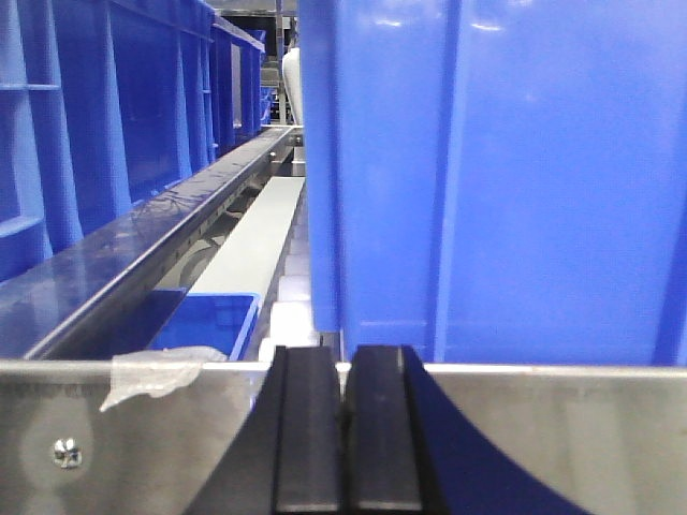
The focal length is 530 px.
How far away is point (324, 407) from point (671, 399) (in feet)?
0.50

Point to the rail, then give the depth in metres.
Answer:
[558, 430], 0.186 metres

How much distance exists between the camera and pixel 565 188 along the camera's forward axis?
0.575 ft

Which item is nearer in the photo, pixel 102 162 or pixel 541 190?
pixel 541 190

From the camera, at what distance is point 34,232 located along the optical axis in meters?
0.23

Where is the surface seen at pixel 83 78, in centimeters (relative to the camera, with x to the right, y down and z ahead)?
(-13.6, -8.4, 28.2)

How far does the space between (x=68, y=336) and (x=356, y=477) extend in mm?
179

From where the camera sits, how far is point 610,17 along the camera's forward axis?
15.6 centimetres

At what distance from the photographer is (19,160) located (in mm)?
225

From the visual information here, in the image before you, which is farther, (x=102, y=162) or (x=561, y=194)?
(x=102, y=162)

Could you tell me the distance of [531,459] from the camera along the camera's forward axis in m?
0.18

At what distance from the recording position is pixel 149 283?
30.1 cm

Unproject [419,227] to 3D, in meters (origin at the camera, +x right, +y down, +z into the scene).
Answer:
(0.026, -0.004, 0.185)

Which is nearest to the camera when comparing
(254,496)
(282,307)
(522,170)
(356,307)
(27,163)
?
(254,496)

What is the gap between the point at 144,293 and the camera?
292 mm

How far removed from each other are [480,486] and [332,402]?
0.03m

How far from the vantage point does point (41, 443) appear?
0.19 metres

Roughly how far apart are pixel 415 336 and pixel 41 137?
0.19 metres
